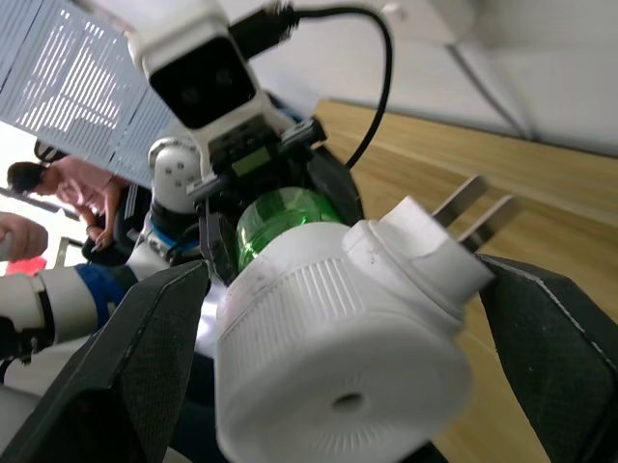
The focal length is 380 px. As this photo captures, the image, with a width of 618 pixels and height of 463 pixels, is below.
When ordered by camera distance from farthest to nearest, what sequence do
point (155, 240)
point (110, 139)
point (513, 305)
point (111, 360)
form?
1. point (110, 139)
2. point (155, 240)
3. point (513, 305)
4. point (111, 360)

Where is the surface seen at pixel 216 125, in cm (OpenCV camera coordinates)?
(-4.6, -5.2, 18.8)

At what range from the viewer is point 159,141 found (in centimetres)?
29.6

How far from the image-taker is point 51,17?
1195 millimetres

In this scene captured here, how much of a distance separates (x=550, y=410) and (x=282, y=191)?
0.116m

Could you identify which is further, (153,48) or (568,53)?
(568,53)

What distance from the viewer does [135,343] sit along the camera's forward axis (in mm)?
64

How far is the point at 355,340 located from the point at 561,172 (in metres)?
0.345

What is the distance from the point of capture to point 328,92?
0.696 meters

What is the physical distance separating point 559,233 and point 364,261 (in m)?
0.298

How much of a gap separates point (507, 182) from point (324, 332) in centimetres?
35.1

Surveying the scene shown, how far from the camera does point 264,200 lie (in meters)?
0.157

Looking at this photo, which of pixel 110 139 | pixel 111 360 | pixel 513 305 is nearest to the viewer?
pixel 111 360

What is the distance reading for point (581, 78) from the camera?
28.2cm

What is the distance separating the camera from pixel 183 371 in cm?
8.4

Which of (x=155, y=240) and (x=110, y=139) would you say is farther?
(x=110, y=139)

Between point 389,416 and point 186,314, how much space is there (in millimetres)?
57

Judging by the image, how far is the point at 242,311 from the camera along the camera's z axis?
9.5cm

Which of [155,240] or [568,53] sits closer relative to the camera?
[568,53]

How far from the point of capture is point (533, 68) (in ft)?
0.989

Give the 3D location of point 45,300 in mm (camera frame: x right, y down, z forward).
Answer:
(-222, 60, 315)

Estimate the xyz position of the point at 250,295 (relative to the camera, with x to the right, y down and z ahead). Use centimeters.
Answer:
(-1.5, 1.7, 9.7)

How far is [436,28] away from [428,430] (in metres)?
0.277
